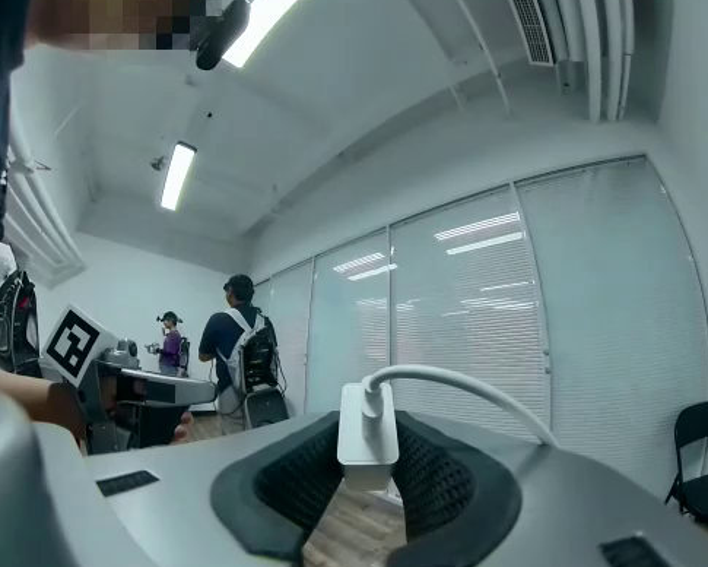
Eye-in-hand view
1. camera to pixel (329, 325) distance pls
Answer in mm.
~2248 mm
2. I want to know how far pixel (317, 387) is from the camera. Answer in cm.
~213.2 cm
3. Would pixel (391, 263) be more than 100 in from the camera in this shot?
no
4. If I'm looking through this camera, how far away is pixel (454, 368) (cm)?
~129.7 cm
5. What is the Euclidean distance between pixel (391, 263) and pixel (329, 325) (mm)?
~912 mm
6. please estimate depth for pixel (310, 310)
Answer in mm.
~2533 mm
